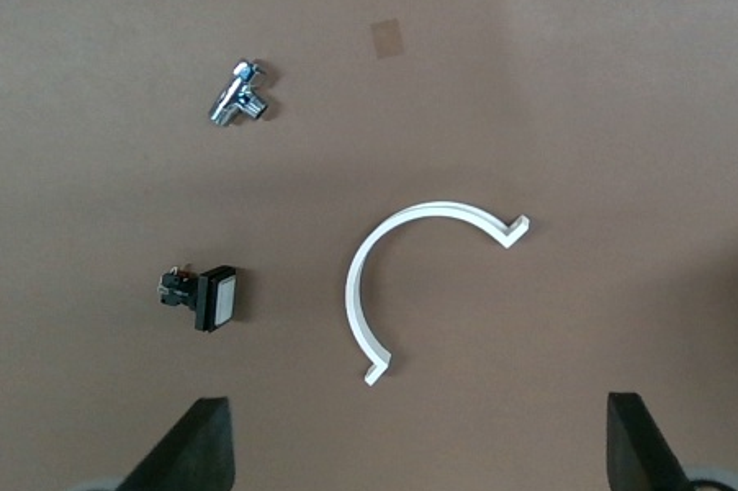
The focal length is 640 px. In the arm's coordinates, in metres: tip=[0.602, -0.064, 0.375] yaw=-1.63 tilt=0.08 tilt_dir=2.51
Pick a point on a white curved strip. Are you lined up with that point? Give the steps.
White curved strip: at (475, 216)
Where the gripper would land: (470, 171)
Offset right in the picture ≈ 0.003 m
Offset up in the picture ≈ -0.036 m
Picture right, in the arm's axes = (cos(yaw), sin(yaw)) = (cos(-1.63), sin(-1.63)) = (-0.059, -0.998)
Picture up, in the arm's axes = (-sin(yaw), cos(yaw)) = (0.998, -0.059)
Move = offset right · picture right + offset up · picture up = 0.003 · (-0.059, -0.998) + (-0.036) · (0.998, -0.059) = (-0.036, -0.001) m
New position = tip + move = (0.602, -0.064) + (-0.036, -0.001) = (0.566, -0.065) m
Length of the move = √((-0.036)² + (-0.001)²) = 0.036 m
Lined up (within 0.02 m)? 0.036 ≥ 0.02, so no
